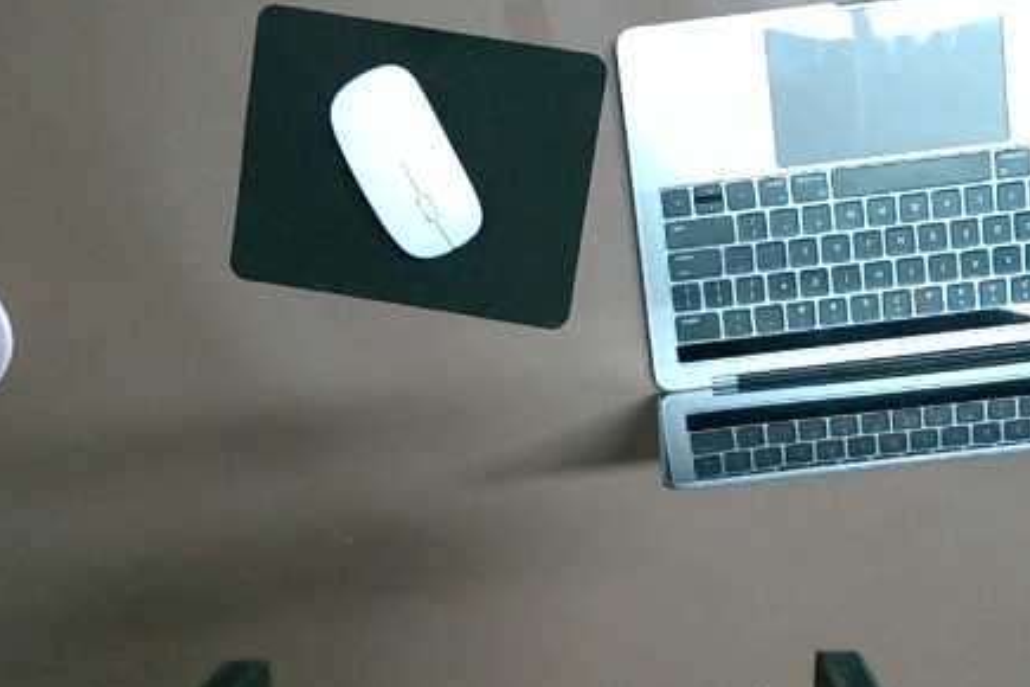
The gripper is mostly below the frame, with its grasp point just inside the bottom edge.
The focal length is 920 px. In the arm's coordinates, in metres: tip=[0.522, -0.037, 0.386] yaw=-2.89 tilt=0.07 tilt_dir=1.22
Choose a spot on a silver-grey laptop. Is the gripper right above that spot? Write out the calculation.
Silver-grey laptop: pixel (882, 190)
Spot straight below the gripper: (616, 337)
Gap right in the picture ≈ 0.155 m
Gap up in the picture ≈ 0.083 m
Picture right, in the arm's axes = (cos(yaw), sin(yaw)) = (cos(-2.89), sin(-2.89)) = (-0.969, -0.249)
Picture up, in the arm's axes = (-sin(yaw), cos(yaw)) = (0.249, -0.969)
Move = gap right × picture right + gap up × picture up = 0.155 × (-0.969, -0.249) + 0.083 × (0.249, -0.969) = (-0.130, -0.119) m
Goal = tip + move = (0.522, -0.037) + (-0.130, -0.119) = (0.392, -0.156) m
Length of the move = √((-0.130)² + (-0.119)²) = 0.176 m
Lined up (within 0.02 m)? 0.176 ≥ 0.02, so no
